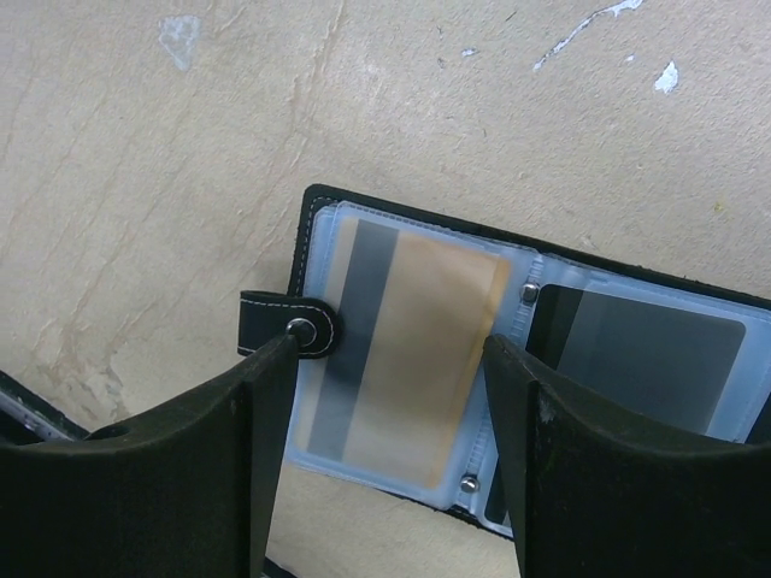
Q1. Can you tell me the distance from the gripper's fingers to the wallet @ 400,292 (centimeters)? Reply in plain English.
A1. From the end effector fingertips to the wallet @ 400,292 it is 1.7 centimeters.

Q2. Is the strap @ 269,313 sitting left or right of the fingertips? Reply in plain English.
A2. In this image, the strap @ 269,313 sits on the gripper's left.

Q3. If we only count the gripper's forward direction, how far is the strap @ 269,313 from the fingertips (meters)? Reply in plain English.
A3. Only counting the approach direction, the strap @ 269,313 is forward of the fingertip plane by 0.011 meters.

